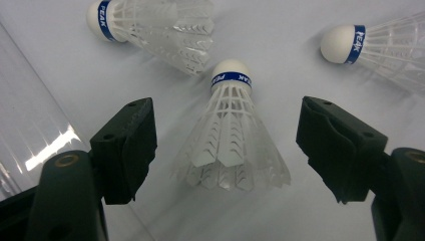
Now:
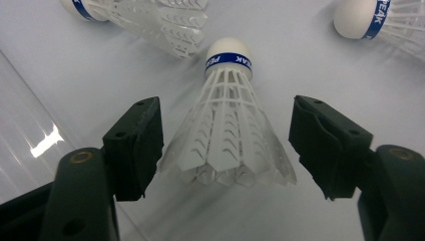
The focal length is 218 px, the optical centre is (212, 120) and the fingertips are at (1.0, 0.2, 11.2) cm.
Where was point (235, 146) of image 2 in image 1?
[240, 147]
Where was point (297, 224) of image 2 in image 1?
[296, 227]
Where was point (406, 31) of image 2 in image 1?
[380, 58]
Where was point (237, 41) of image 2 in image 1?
[239, 62]
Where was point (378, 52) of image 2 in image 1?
[358, 75]
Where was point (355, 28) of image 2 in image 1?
[338, 54]
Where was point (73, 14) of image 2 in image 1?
[97, 35]
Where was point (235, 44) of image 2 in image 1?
[237, 65]
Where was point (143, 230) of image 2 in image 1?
[151, 230]
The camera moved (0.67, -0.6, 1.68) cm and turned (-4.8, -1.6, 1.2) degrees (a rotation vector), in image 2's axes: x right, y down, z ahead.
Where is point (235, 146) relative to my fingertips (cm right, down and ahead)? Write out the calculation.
In image 1: (240, 147)
Lens distortion: small
Without the rotation = (240, 147) rotated by (4.8, 1.6, -1.2) degrees = (246, 128)
Shift in y = 128 - 146 = -18 px
Pixels from centre = 128 - 120 = 8 px
Depth = (focal length · move down - pixels from centre · move ahead) / shift = (218 · (-0.6) - 8 · 1.68) / (-18) = (-130.8 - 13.44) / (-18) = -144.24 / (-18) = 8.0 cm
Right of the camera = (x - centre x) · depth / focal length = (235 - 212) · 8.0 / 218 = 0.8 cm
Down from the camera = (y - centre y) · depth / focal length = (146 - 120) · 8.0 / 218 = 1.0 cm
Offset = (right, down, depth) - fingertips = (0.8, 1.0, 8.0) - (1.0, 0.2, 11.2) = (-0.2, 0.8, -3.2) cm
Between the fingers? maybe
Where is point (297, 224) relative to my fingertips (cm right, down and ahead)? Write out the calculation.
In image 1: (296, 227)
Lens distortion: small
Without the rotation = (296, 227) rotated by (4.8, 1.6, -1.2) degrees = (302, 204)
Shift in y = 204 - 224 = -20 px
Pixels from centre = 204 - 120 = 84 px
Depth = (focal length · move down - pixels from centre · move ahead) / shift = (218 · (-0.6) - 84 · 1.68) / (-20) = (-130.8 - 141.12) / (-20) = -271.92 / (-20) = 13.6 cm
Right of the camera = (x - centre x) · depth / focal length = (297 - 212) · 13.6 / 218 = 5.3 cm
Down from the camera = (y - centre y) · depth / focal length = (224 - 120) · 13.6 / 218 = 6.5 cm
Offset = (right, down, depth) - fingertips = (5.3, 6.5, 13.6) - (1.0, 0.2, 11.2) = (4.3, 6.3, 2.4) cm
Between the fingers? no
